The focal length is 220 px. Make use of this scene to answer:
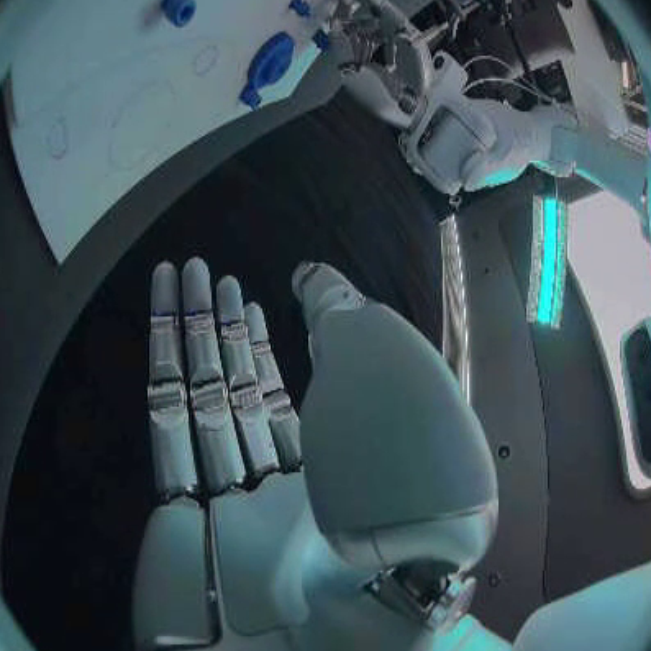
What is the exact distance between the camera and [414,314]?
3.301ft

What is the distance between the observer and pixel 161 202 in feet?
0.738

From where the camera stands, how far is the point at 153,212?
0.219 m

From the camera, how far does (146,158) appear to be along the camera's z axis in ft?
0.436

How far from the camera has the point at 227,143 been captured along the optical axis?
0.285 metres

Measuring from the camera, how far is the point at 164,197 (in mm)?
225

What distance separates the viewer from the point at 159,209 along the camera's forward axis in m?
0.229

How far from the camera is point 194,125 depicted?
165 mm
